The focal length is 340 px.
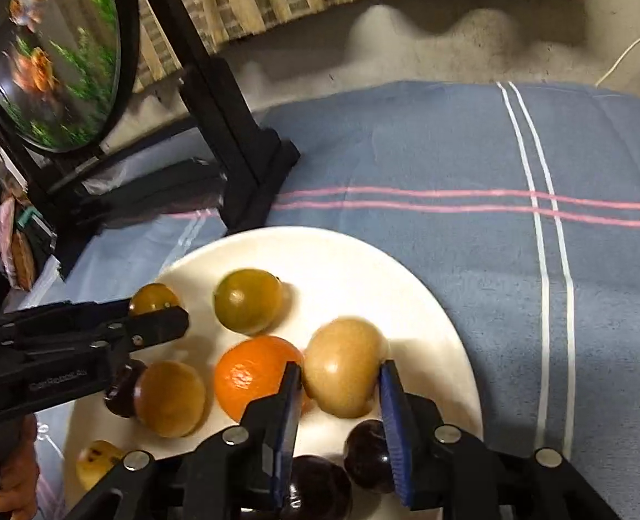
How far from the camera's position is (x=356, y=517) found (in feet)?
0.370

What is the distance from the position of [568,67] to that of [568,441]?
85.7 cm

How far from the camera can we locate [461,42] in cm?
63.3

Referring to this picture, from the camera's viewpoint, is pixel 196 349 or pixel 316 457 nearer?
pixel 316 457

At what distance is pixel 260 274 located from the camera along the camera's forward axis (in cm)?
19.3

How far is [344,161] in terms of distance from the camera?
28.2 cm

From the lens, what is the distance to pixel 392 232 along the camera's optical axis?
208 mm

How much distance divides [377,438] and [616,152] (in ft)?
0.850

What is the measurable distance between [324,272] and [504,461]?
0.144 meters

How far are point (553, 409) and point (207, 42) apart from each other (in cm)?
90.0

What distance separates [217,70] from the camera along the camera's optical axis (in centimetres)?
22.5

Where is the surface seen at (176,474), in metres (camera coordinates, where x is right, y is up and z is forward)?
(-0.036, -0.051, 0.064)

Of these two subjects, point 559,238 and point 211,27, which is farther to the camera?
point 211,27

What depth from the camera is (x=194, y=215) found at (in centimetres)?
34.4

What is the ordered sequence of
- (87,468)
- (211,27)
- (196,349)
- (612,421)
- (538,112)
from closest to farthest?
(612,421)
(87,468)
(196,349)
(538,112)
(211,27)

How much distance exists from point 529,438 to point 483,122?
24.2cm

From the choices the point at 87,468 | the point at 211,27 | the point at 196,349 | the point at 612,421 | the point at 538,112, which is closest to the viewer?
the point at 612,421

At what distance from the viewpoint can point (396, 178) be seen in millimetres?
240

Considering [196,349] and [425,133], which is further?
[425,133]

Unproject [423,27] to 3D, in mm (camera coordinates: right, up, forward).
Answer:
(231, 557, 636)

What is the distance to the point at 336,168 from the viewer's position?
28.0 cm

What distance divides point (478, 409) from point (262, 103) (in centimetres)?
102.9

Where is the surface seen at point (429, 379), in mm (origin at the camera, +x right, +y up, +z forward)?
(45, -49, 129)
